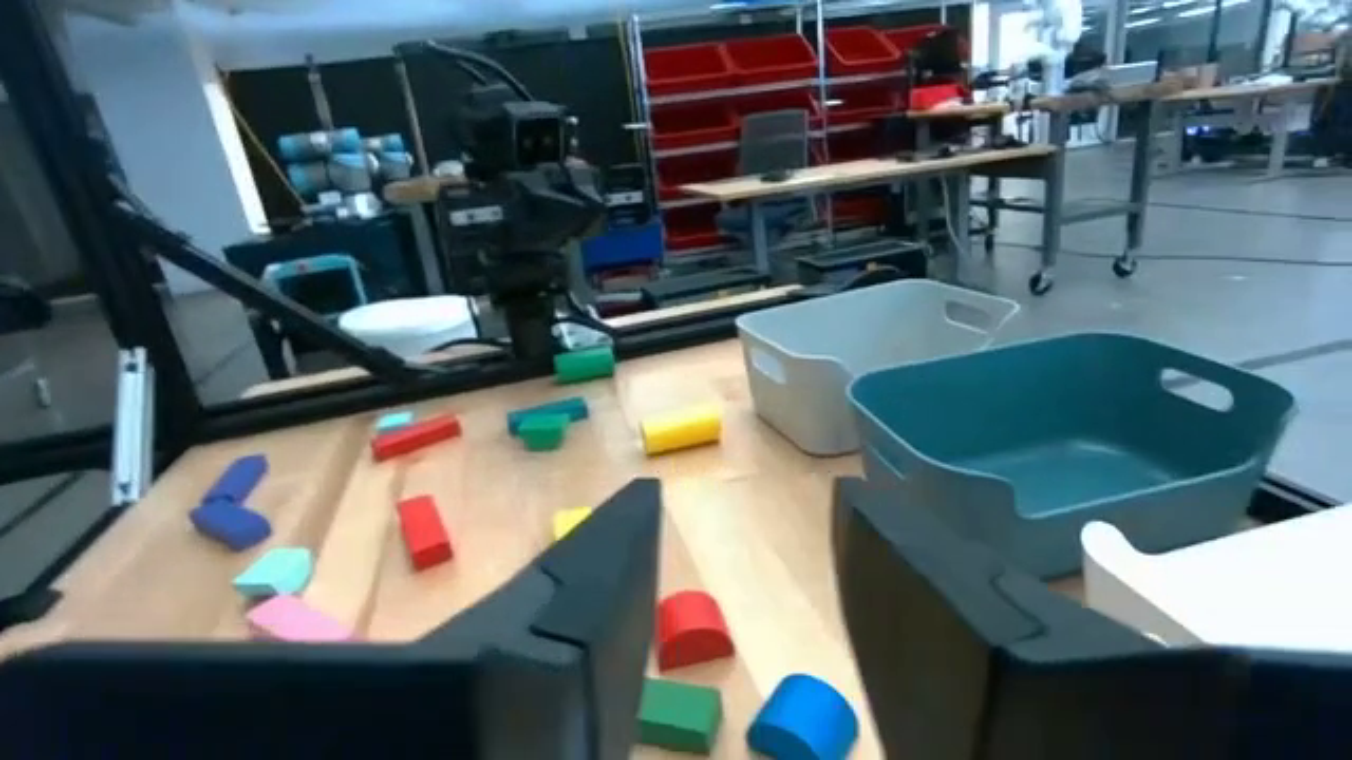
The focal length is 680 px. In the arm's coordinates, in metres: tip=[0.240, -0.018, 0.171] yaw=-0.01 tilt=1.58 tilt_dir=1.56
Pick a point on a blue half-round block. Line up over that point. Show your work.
Blue half-round block: at (805, 727)
Going straight down, the gripper lands: below the image
Offset right in the image: about 0.010 m
Offset up in the image: about 0.105 m
Image right, in the arm's axes = (cos(yaw), sin(yaw)) = (cos(-0.01), sin(-0.01)) = (1.000, -0.010)
Image up, in the arm's axes = (-sin(yaw), cos(yaw)) = (0.010, 1.000)
Move = offset right * image right + offset up * image up = 0.010 * (1.000, -0.010) + 0.105 * (0.010, 1.000) = (0.011, 0.105) m
New position = tip + move = (0.240, -0.018) + (0.011, 0.105) = (0.251, 0.087) m
Length of the move = sqrt(0.011^2 + 0.105^2) = 0.106 m
Lined up already (within 0.02 m)? 0.106 >= 0.02, so no
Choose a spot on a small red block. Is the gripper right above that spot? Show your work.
Small red block: at (691, 630)
Going straight down, the gripper lands: below the image
Offset right in the image: about -0.034 m
Offset up in the image: about 0.165 m
Image right, in the arm's axes = (cos(yaw), sin(yaw)) = (cos(-0.01), sin(-0.01)) = (1.000, -0.010)
Image up, in the arm's axes = (-sin(yaw), cos(yaw)) = (0.010, 1.000)
Move = offset right * image right + offset up * image up = -0.034 * (1.000, -0.010) + 0.165 * (0.010, 1.000) = (-0.032, 0.165) m
New position = tip + move = (0.240, -0.018) + (-0.032, 0.165) = (0.208, 0.147) m
Length of the move = sqrt((-0.032)^2 + 0.165^2) = 0.168 m
Lined up (within 0.02 m)? 0.168 >= 0.02, so no
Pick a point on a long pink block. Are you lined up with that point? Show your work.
Long pink block: at (284, 619)
Going straight down, the gripper lands: below the image
Offset right in the image: about -0.259 m
Offset up in the image: about 0.207 m
Image right, in the arm's axes = (cos(yaw), sin(yaw)) = (cos(-0.01), sin(-0.01)) = (1.000, -0.010)
Image up, in the arm's axes = (-sin(yaw), cos(yaw)) = (0.010, 1.000)
Move = offset right * image right + offset up * image up = -0.259 * (1.000, -0.010) + 0.207 * (0.010, 1.000) = (-0.257, 0.210) m
New position = tip + move = (0.240, -0.018) + (-0.257, 0.210) = (-0.017, 0.192) m
Length of the move = sqrt((-0.257)^2 + 0.210^2) = 0.332 m
Lined up (within 0.02 m)? 0.332 >= 0.02, so no
